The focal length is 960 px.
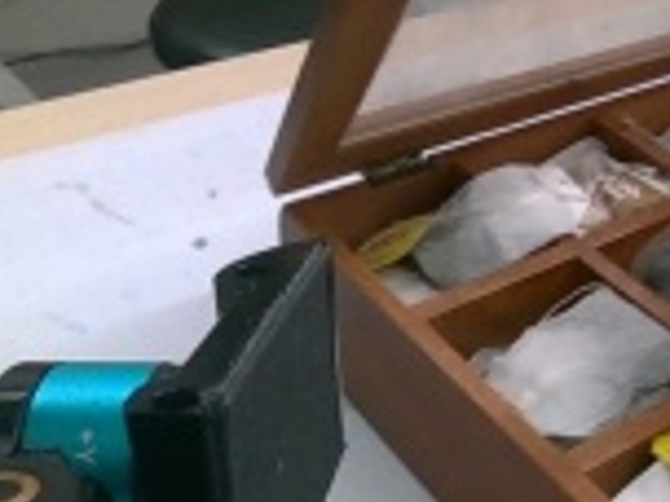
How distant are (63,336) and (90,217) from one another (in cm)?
7.0

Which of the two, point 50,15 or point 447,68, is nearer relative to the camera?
point 447,68

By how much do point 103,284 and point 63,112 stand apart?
0.140 meters

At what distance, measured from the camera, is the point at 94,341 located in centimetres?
33.2

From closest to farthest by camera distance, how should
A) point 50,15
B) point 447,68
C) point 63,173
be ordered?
1. point 447,68
2. point 63,173
3. point 50,15

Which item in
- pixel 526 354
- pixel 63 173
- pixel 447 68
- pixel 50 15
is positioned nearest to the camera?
pixel 526 354

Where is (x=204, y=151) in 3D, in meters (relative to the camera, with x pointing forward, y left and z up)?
(0.430, 0.053, 0.042)

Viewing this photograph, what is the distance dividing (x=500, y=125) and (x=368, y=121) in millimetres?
65

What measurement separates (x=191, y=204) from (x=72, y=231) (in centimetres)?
4.5

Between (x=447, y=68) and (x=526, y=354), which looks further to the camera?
(x=447, y=68)

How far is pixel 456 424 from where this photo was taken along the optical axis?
245 millimetres

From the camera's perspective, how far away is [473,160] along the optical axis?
32.2 cm

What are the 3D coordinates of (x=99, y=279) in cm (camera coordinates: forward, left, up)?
(35.8, 8.1, -1.1)

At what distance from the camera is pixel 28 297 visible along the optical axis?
351 millimetres

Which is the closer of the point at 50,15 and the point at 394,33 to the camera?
the point at 394,33

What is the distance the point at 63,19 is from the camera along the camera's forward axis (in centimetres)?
214.0

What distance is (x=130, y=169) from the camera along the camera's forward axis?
1.372 feet

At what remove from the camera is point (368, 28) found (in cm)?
24.8

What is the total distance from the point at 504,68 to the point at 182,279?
0.453ft

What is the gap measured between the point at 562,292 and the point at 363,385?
6.6cm

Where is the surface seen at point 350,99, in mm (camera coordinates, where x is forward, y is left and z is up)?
(275, -6, 43)

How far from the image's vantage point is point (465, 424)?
0.787 feet

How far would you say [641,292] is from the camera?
265 millimetres
